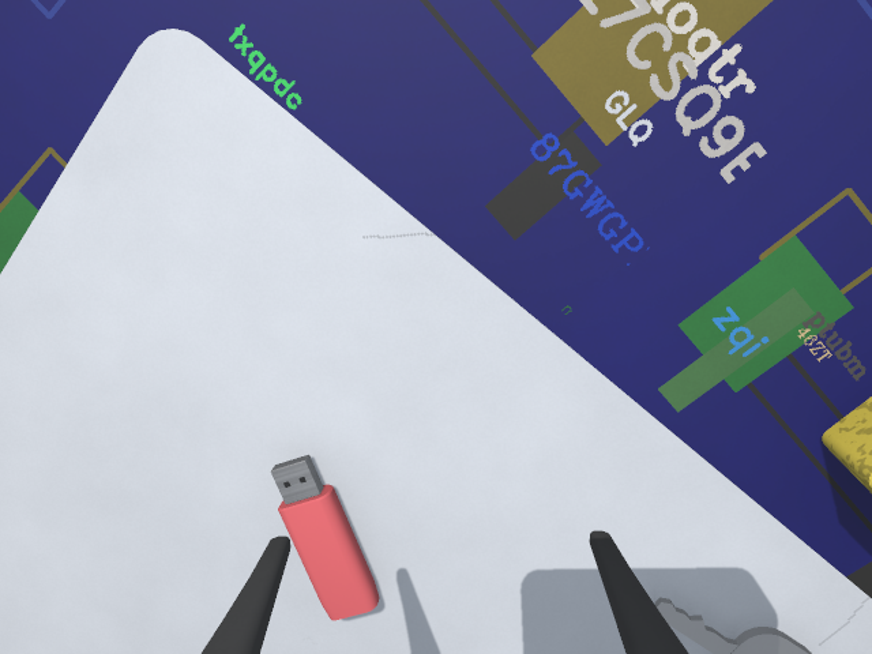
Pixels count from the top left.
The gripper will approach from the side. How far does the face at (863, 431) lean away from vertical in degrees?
0
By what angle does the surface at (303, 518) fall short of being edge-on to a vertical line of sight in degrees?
90
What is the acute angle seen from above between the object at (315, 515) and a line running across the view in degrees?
70
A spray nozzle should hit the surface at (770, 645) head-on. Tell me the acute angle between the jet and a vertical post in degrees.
0
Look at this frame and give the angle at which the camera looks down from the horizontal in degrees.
74
